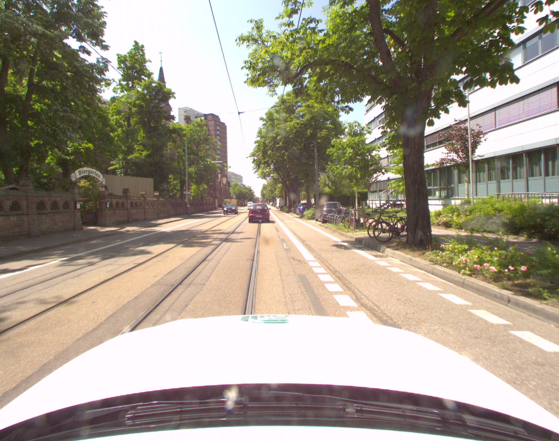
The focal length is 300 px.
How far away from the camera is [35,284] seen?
20.2 ft

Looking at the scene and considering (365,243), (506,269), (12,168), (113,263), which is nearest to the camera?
(506,269)

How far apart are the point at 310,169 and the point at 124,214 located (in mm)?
16759

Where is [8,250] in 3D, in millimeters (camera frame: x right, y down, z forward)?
(-10257, 1133, 10741)

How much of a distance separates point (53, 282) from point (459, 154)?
19.8m

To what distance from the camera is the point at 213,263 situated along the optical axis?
7773mm

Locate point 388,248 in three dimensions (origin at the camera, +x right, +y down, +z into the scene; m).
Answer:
(3.25, 0.81, 9.36)

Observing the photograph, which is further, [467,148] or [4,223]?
[467,148]

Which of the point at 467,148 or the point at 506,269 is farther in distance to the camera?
the point at 467,148

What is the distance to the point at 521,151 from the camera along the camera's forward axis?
1800 centimetres

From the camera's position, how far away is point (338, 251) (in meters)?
9.44

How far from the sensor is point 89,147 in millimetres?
21261

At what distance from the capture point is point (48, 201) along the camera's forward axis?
1509cm

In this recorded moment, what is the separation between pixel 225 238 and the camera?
13464 mm

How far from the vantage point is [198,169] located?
4799cm

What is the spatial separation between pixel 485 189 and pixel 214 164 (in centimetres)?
4020

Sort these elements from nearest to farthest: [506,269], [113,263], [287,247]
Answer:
1. [506,269]
2. [113,263]
3. [287,247]

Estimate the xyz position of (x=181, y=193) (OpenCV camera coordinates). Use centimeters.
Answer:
(-1667, -443, 4917)

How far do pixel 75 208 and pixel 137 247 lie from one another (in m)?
9.00

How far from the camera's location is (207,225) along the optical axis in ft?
70.2

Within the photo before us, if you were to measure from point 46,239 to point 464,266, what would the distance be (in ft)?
54.7

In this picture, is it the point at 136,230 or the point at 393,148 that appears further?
the point at 136,230

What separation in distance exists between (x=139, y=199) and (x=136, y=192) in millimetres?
6122
